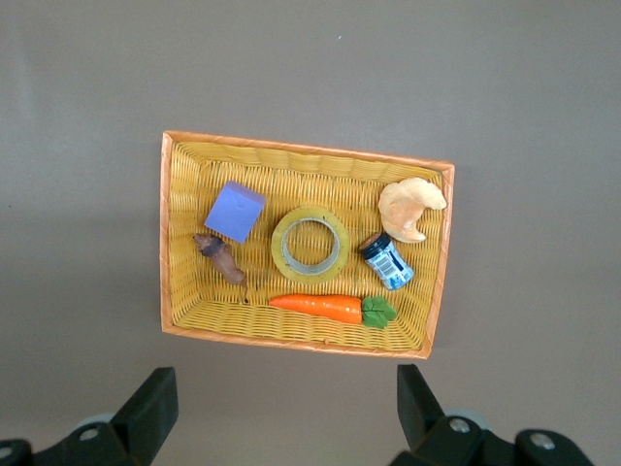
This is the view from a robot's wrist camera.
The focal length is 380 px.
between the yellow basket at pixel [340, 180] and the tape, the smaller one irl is the tape.
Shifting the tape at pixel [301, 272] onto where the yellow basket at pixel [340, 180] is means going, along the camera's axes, 5.8 cm right, 13.7 cm up and 0.2 cm forward.
